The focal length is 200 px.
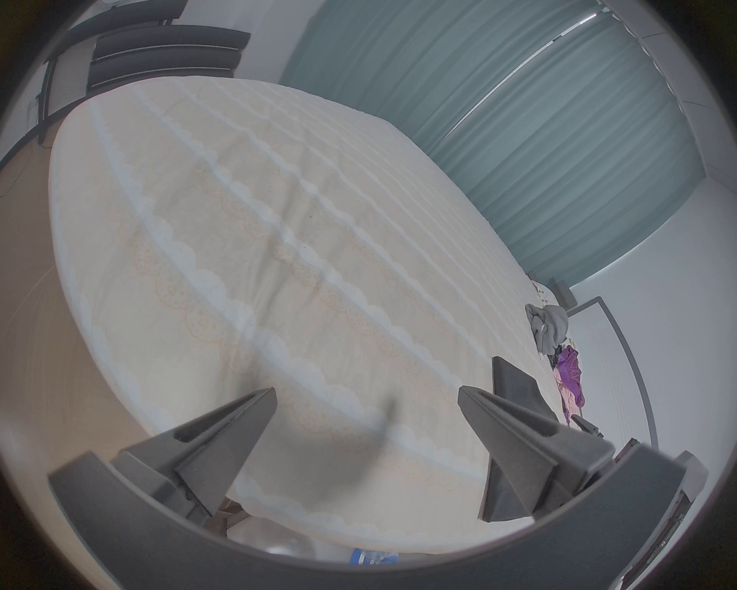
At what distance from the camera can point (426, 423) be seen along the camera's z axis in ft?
0.476

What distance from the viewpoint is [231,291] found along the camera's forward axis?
0.107 meters

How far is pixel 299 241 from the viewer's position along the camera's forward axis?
158 mm

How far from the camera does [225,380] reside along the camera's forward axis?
8.5 centimetres

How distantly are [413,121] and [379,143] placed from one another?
3.649ft

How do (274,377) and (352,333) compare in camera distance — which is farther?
(352,333)

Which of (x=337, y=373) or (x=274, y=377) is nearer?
(x=274, y=377)

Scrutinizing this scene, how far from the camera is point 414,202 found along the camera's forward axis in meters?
0.371

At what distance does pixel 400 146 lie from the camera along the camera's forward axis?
676 mm

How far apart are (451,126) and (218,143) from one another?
62.40 inches

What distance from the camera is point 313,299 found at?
0.141 meters

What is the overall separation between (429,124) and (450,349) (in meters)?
1.625

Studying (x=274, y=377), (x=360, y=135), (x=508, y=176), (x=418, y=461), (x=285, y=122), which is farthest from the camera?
(x=508, y=176)

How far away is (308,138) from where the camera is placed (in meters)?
0.257

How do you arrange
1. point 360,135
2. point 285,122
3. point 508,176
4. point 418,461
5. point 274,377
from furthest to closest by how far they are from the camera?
point 508,176, point 360,135, point 285,122, point 418,461, point 274,377

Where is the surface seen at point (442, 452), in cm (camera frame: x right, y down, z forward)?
(6.5, 13.7, 13.9)

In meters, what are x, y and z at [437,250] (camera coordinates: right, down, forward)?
(0.114, -0.074, 0.316)

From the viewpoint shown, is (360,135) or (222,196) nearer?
(222,196)

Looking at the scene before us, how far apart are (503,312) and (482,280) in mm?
92

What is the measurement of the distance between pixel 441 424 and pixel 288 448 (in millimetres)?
133

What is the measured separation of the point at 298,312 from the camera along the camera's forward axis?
12.9 cm

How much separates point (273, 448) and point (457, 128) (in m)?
1.744

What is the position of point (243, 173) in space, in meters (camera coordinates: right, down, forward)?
(-0.118, -0.117, 0.152)
